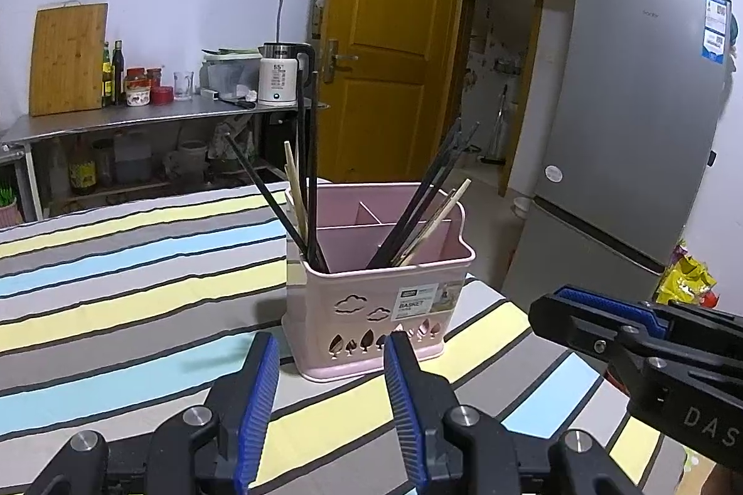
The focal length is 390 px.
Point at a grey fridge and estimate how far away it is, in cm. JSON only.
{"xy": [622, 170], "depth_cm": 83.6}
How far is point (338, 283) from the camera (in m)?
0.278
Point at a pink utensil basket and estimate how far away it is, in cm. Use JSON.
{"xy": [340, 314], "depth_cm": 29.5}
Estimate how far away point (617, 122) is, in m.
0.812
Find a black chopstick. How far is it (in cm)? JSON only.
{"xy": [382, 255], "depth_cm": 31.4}
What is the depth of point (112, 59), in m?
1.235
